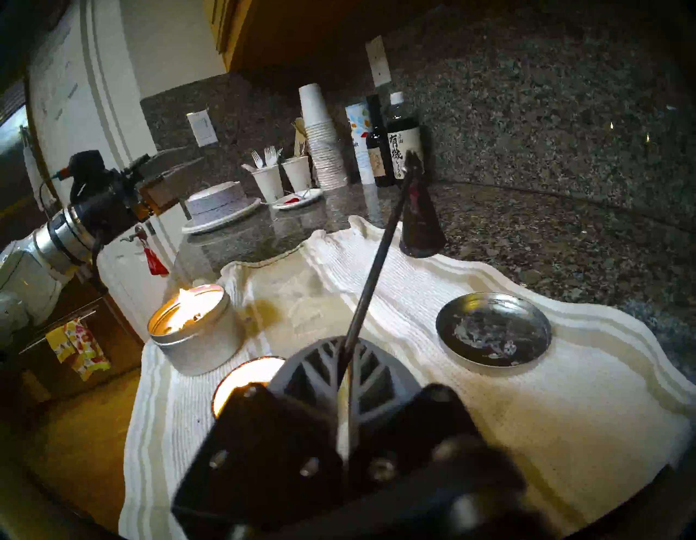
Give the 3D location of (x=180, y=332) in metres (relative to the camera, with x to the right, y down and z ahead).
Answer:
(-0.135, 0.054, 0.208)

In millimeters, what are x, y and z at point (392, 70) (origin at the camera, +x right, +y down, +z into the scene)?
(114, -461, 567)

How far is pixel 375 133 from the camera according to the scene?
62.5 cm

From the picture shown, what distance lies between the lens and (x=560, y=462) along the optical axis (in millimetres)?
103

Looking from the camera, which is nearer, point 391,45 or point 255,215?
point 391,45

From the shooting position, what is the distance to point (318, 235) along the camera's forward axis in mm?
427

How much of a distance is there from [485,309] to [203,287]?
0.273 meters

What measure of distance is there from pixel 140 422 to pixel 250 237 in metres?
0.444

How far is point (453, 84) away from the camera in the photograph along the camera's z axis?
0.456 metres

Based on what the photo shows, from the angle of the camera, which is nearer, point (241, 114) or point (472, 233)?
point (472, 233)

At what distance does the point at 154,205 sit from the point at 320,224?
309 millimetres

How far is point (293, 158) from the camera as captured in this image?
37.05 inches

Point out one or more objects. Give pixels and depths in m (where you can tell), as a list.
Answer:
- shallow round metal lid (493, 334): 0.189 m
- small cone-shaped bell (421, 223)

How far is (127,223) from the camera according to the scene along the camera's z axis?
28.8cm

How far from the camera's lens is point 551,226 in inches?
12.30

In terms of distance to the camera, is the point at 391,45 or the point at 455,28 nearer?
the point at 455,28

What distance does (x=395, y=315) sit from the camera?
234 mm

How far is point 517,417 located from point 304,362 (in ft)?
0.427
